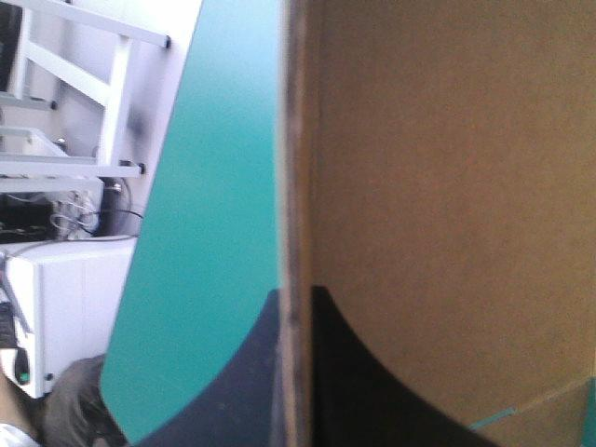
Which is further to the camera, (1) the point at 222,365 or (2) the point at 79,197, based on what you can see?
(2) the point at 79,197

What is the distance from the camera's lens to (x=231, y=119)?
19.56 inches

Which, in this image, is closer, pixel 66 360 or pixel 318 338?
pixel 318 338

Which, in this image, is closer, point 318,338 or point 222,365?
point 318,338

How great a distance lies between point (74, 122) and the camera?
1896mm

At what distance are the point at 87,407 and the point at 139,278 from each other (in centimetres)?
85.5

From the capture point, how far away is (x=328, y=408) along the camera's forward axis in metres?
0.07

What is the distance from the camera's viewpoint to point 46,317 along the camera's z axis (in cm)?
136.1

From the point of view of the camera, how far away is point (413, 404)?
6.8 cm

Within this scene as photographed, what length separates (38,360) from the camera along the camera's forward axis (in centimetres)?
135.4

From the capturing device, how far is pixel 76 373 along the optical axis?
1.33 meters

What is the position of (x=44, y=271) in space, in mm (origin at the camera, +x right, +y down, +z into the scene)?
(-722, 205, 1344)

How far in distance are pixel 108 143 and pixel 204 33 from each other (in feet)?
3.64

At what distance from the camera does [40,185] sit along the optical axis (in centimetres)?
156.0

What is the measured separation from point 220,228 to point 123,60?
3.706 feet

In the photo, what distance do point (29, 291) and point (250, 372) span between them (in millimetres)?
1491

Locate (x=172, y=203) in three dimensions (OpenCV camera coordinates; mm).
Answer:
(-149, 4, 566)
